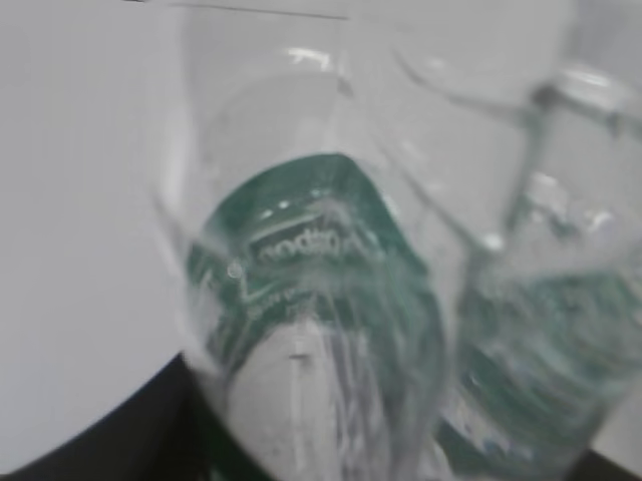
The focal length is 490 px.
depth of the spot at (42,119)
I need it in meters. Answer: 0.279 m from the camera.
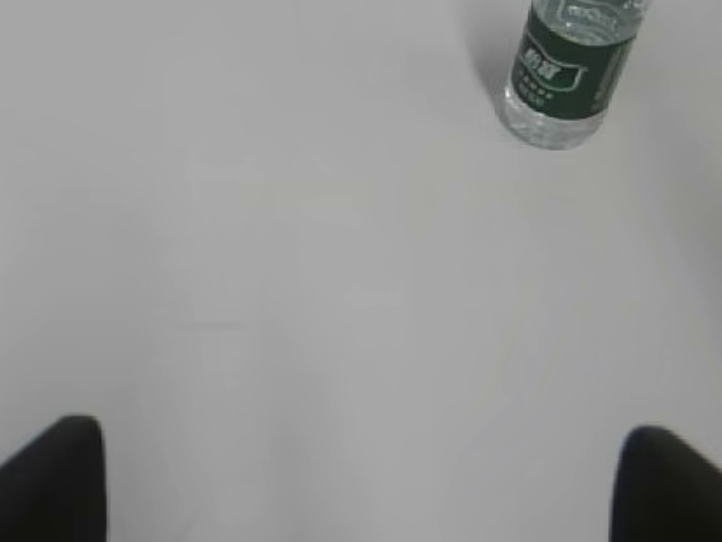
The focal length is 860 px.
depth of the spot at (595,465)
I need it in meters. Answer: 0.383 m from the camera.
